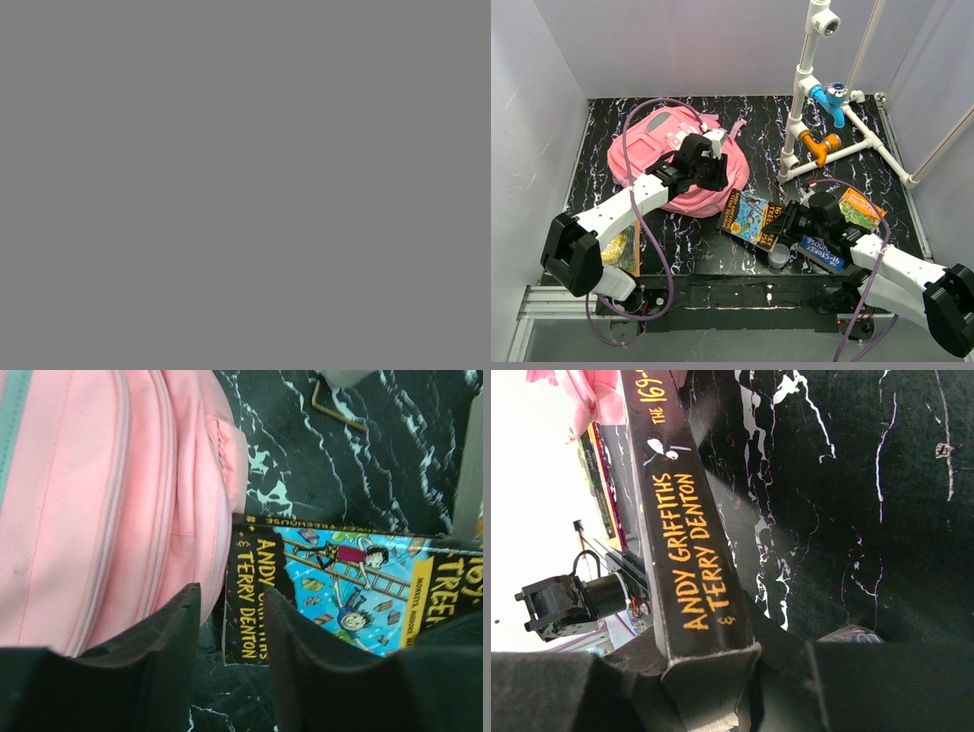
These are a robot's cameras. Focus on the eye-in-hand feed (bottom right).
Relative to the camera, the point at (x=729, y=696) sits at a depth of 2.7 in.
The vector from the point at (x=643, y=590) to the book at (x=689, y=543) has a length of 16.9 in.
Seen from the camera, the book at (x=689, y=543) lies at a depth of 2.7 in.
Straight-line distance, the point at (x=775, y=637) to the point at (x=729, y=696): 1.0 in.
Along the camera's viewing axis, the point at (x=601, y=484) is 18.8 in out.
